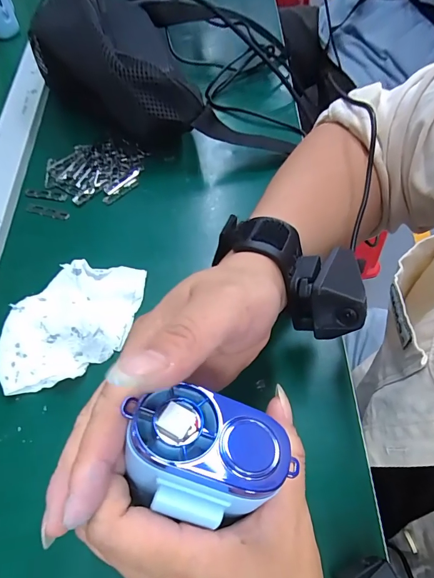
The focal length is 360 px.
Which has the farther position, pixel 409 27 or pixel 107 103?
pixel 409 27

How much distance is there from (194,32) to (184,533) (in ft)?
1.971

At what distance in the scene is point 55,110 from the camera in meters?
0.489

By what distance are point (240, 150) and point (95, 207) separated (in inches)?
6.37

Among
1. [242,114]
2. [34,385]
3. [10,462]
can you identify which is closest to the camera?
[10,462]

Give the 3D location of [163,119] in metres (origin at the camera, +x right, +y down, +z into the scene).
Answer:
(-0.049, -0.151, 0.378)

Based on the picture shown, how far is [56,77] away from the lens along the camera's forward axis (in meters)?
0.441

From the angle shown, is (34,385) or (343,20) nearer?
(34,385)

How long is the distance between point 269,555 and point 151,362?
0.303 ft

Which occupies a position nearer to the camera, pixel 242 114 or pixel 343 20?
pixel 242 114

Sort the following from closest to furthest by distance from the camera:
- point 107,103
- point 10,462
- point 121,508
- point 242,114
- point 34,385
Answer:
1. point 121,508
2. point 10,462
3. point 34,385
4. point 107,103
5. point 242,114

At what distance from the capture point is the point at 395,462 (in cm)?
21.0

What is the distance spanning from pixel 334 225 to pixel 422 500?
0.654ft

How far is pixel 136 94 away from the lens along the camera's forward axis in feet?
1.228

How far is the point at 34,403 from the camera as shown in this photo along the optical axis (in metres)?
0.256

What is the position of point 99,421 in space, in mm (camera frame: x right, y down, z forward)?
(-46, 54, 133)

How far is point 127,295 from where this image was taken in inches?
12.00

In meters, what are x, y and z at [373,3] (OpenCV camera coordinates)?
(0.284, -0.493, 0.756)

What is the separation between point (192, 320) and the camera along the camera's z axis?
5.54 inches

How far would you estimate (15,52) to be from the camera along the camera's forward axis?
1.934ft

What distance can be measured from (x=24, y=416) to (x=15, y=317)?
79 millimetres

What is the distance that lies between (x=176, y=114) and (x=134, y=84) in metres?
0.043

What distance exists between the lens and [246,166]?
41.6cm
